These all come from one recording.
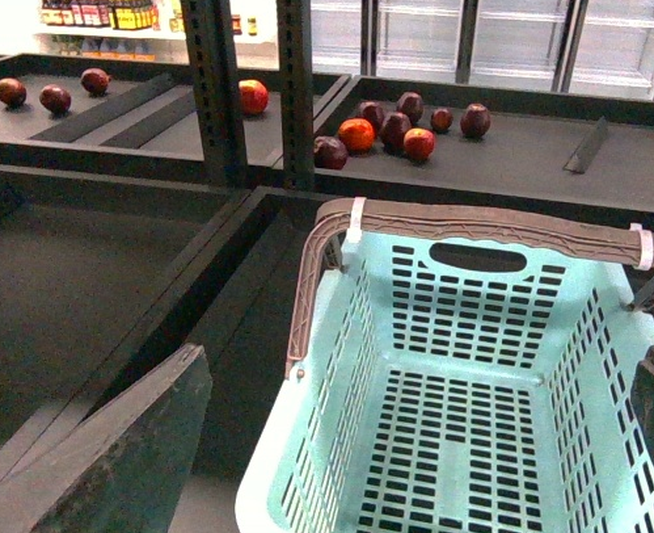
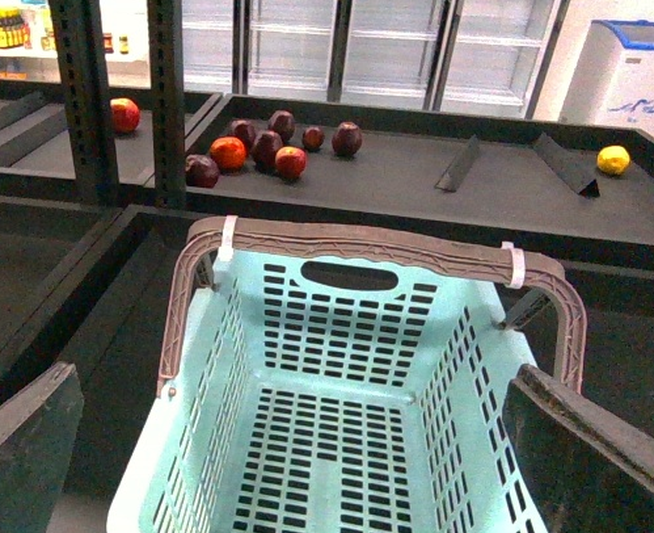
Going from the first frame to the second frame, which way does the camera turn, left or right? Right
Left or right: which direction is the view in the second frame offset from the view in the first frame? Right
